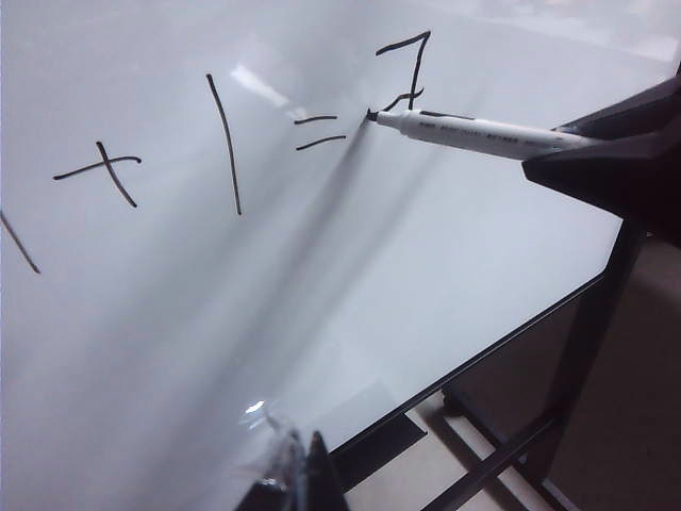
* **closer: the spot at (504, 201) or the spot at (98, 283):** the spot at (98, 283)
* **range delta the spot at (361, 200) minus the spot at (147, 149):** 87 millimeters
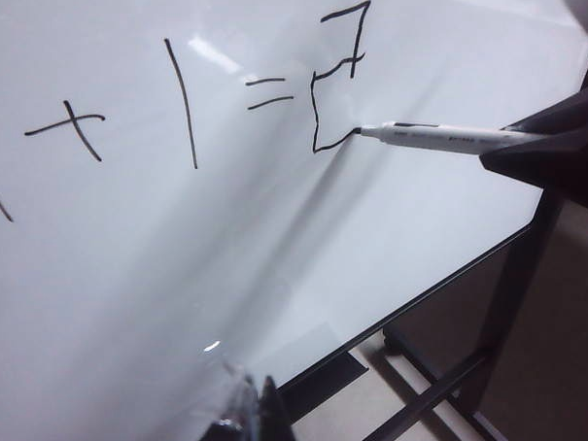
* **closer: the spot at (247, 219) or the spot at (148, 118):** the spot at (148, 118)
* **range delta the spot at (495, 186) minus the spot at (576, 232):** -1001 millimeters
